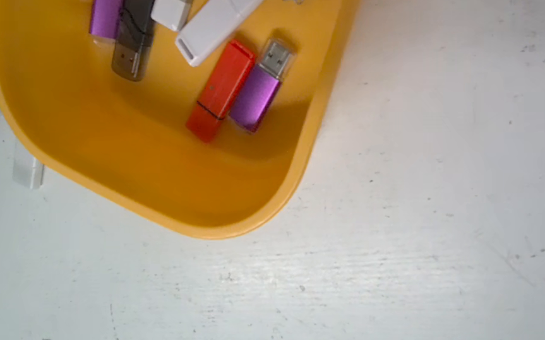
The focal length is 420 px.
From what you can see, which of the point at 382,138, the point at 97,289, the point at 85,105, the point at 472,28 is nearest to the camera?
the point at 472,28

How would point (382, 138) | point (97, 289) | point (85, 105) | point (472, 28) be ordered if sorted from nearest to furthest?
point (472, 28)
point (382, 138)
point (85, 105)
point (97, 289)

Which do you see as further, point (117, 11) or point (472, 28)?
point (117, 11)

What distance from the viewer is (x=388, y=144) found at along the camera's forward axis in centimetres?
21.4

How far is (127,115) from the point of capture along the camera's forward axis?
9.92 inches

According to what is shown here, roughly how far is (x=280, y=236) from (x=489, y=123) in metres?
0.122

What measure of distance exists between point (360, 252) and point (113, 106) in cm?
16.1

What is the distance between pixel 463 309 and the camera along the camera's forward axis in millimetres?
222

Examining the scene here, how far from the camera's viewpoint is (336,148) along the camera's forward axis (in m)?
0.223

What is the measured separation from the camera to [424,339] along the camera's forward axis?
0.763ft

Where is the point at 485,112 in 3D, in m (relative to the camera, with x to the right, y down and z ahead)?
(0.100, -0.026, 0.196)

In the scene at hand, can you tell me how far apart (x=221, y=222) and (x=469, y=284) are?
131 millimetres

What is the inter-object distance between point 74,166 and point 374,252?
0.518 ft

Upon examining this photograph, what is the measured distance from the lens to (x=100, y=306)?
11.85 inches

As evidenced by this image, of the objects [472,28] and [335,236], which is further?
[335,236]

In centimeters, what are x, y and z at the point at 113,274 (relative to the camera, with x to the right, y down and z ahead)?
(-10.6, 6.5, 29.1)

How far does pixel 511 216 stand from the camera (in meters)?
0.204

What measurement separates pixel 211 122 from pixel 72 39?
90mm

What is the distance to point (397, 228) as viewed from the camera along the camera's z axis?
22.3 cm

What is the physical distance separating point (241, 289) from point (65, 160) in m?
0.122

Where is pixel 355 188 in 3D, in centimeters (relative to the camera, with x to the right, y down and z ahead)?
(4.4, 0.9, 22.5)

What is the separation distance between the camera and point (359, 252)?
23.3cm
